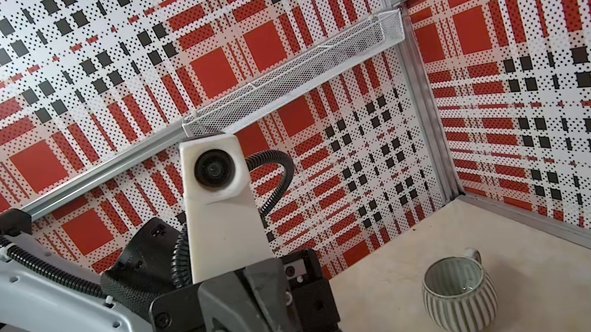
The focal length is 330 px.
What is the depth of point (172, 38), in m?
0.621
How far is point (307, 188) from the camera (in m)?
0.761
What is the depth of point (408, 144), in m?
0.808
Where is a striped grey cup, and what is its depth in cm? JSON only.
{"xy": [460, 297], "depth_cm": 45.0}
